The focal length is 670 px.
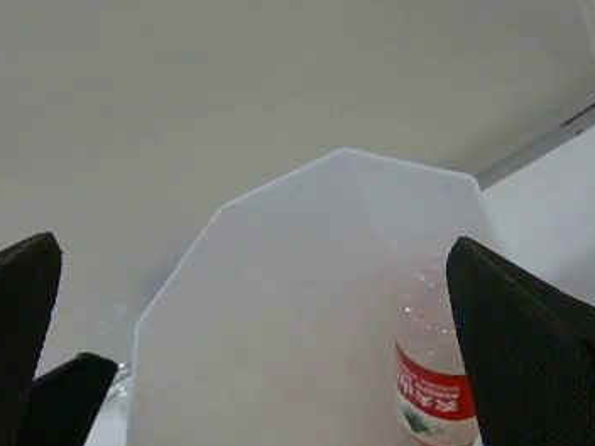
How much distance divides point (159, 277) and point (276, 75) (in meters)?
0.259

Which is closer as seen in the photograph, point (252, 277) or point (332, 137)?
point (252, 277)

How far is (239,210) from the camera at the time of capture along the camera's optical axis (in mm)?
406

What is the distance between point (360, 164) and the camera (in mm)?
384

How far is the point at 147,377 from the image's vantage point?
1.215 feet

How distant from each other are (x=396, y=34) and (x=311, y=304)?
260 millimetres

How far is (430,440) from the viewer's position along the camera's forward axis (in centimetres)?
39.3

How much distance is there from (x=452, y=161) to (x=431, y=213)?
339 millimetres

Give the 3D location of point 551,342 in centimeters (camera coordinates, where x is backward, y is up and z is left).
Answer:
(-9.5, -1.6, -3.5)

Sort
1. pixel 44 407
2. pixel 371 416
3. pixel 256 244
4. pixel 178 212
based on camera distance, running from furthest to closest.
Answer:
pixel 178 212, pixel 371 416, pixel 256 244, pixel 44 407

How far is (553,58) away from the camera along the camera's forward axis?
0.640 m

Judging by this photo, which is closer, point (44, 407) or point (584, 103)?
point (44, 407)

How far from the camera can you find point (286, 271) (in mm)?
437

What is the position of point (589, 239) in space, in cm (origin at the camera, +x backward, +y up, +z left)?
(-59.7, -1.3, -25.8)

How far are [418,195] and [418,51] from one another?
265 millimetres

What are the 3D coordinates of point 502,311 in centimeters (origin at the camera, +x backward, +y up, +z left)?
(-11.5, -1.5, -3.5)

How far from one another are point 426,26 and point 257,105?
0.541 feet

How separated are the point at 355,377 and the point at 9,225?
341mm

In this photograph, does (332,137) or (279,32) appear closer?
(279,32)

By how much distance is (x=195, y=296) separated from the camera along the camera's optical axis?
0.406 metres

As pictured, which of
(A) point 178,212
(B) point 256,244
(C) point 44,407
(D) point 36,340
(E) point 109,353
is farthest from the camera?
(E) point 109,353

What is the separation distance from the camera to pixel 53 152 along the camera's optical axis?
1.841ft

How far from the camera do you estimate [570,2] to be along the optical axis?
1.966 ft
